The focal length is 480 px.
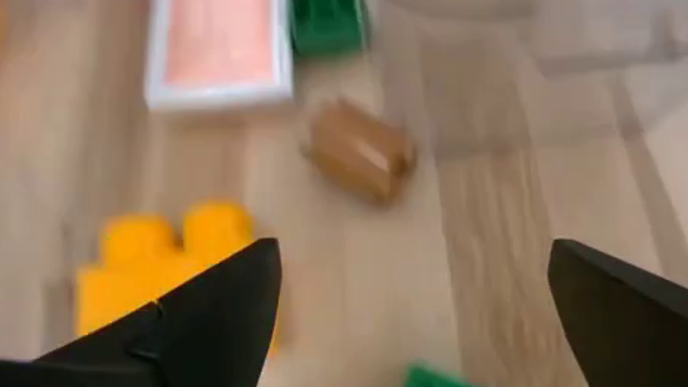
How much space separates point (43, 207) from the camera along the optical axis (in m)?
0.226

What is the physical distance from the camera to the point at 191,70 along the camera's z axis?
0.224 meters

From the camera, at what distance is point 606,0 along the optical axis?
9.71 inches

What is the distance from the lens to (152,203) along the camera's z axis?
0.731 feet

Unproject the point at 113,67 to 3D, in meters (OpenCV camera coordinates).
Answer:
(-0.117, -0.064, 0.251)

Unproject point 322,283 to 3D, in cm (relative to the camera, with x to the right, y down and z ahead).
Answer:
(-0.9, 3.8, 20.5)

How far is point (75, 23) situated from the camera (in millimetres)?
263

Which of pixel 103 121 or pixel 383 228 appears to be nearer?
pixel 383 228

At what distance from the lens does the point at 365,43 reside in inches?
9.68

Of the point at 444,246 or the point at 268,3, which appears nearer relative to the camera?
the point at 444,246

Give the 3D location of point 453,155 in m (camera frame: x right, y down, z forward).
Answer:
(0.051, -0.018, 0.221)

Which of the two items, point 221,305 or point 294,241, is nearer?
point 221,305

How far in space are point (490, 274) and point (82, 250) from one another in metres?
0.176

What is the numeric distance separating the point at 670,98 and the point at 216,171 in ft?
0.729

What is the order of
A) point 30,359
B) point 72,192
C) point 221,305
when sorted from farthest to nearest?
1. point 72,192
2. point 30,359
3. point 221,305

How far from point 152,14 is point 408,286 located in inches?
7.72

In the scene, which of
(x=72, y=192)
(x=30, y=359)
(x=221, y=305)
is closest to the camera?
(x=221, y=305)

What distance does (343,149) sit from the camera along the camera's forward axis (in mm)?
196

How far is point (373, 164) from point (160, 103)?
0.102 metres

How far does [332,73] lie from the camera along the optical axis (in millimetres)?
241

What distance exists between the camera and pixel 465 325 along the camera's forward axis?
19.5 cm

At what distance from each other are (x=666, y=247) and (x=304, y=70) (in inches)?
7.32

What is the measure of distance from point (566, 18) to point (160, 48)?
206mm
